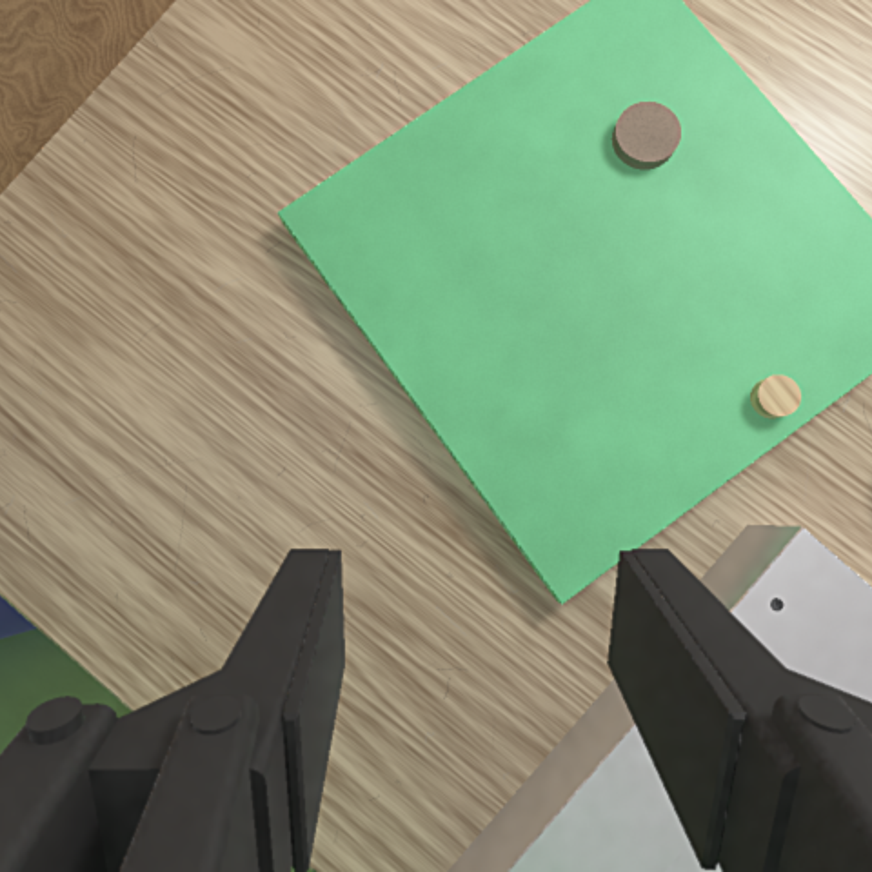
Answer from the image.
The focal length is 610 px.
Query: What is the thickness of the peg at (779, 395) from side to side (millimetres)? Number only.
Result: 17
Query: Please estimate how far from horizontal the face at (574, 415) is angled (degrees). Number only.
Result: 0
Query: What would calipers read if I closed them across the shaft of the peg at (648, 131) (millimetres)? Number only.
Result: 28
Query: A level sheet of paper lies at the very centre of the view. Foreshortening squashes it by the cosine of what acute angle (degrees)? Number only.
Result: 7
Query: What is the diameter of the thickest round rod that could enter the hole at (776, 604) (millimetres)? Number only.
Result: 5
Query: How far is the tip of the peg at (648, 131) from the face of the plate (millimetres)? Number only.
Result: 6
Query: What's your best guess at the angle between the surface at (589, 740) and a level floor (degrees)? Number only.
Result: 90
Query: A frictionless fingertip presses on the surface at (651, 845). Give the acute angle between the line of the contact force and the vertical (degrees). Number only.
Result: 0
